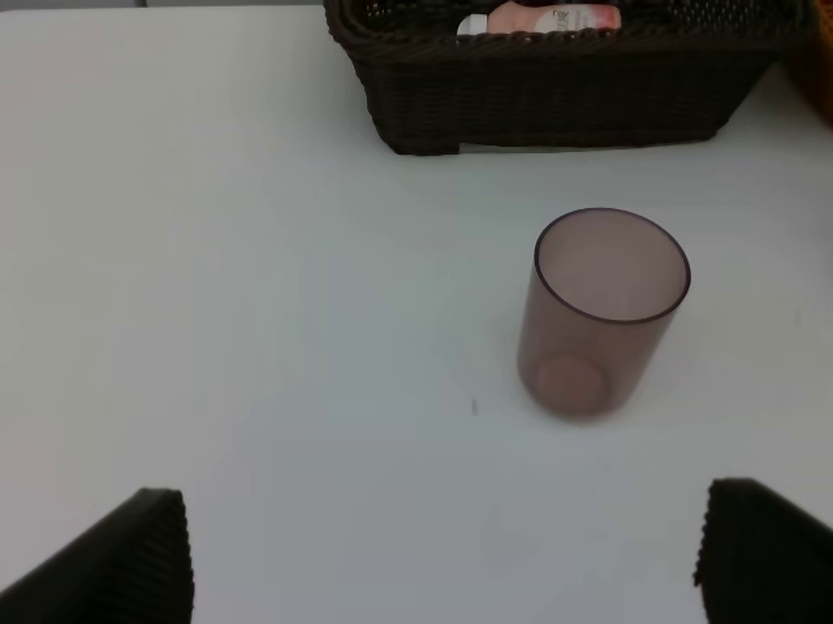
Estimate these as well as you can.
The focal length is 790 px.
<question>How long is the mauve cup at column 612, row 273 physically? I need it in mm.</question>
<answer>Looks like 105 millimeters.</answer>
